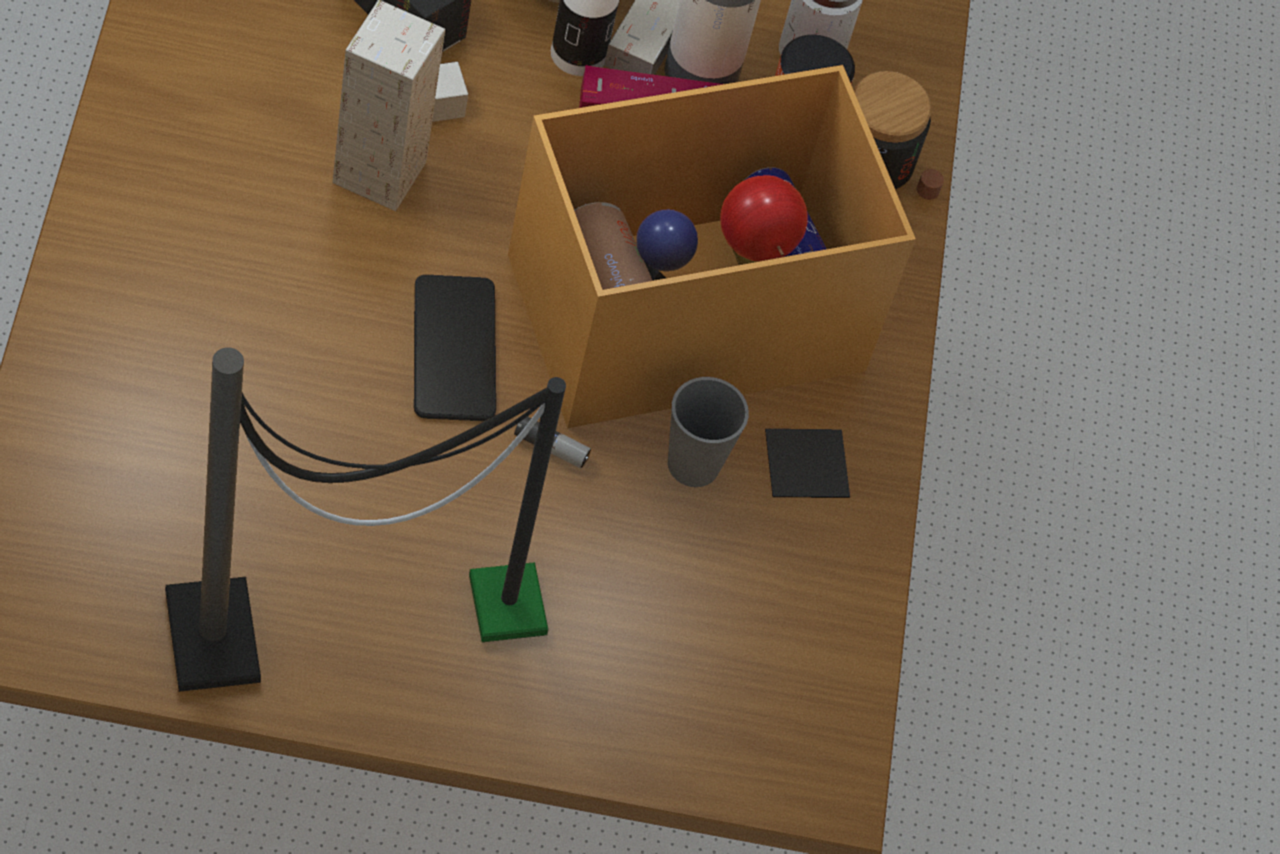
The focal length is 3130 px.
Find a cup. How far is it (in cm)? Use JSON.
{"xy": [704, 429], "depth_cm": 289.4}
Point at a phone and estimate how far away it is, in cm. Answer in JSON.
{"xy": [454, 348], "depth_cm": 292.3}
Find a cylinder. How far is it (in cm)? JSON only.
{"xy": [930, 184], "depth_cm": 308.9}
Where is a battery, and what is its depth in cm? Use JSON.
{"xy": [561, 445], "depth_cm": 287.0}
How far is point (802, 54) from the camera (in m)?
3.037
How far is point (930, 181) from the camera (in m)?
3.091
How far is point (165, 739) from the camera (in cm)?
345.0
